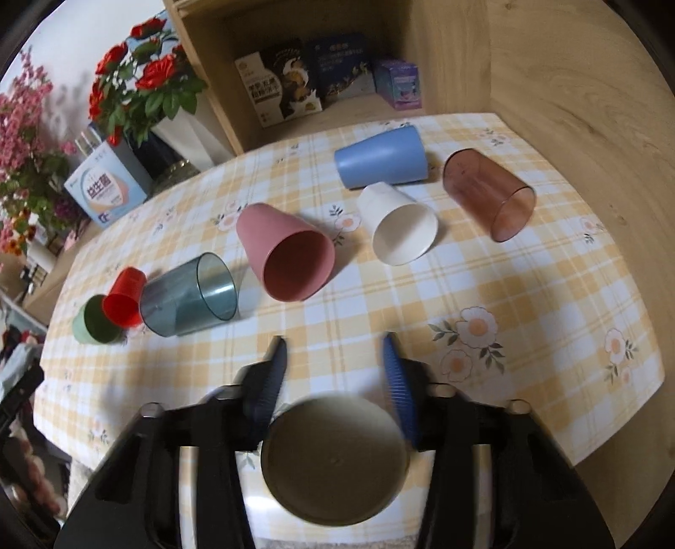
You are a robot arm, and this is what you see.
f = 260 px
**Question:** Locate a blue cup with one point. Write "skip" for anything that's not in the picture.
**Answer:** 382,158

**Question:** Estimate how far the matte pink cup at pixel 285,254 lies from the spot at pixel 242,356 in the physical scene. Reply in plain English. Write "skip" for anything that's not in the picture.
**Answer:** 11.4 centimeters or so.

**Question:** Measured from the camera, is the spot at pixel 273,439 farther than the spot at pixel 396,281?
**Answer:** no

**Question:** Looking at this photo, what's the depth of the translucent brown tumbler? Reply in plain English. Write "skip" for anything that's not in the picture.
**Answer:** Around 20.3 centimeters.

**Question:** I'd like the distance from the camera to the white cup. Reply in plain English. Write "skip" for anything that's not in the picture.
**Answer:** About 23.1 centimeters from the camera.

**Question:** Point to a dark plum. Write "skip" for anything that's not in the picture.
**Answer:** skip

**Question:** Based on this photo, what's the distance between the spot at pixel 391,128 and the spot at pixel 506,199? Reply in plain English.
**Answer:** I'd say 31.2 centimeters.

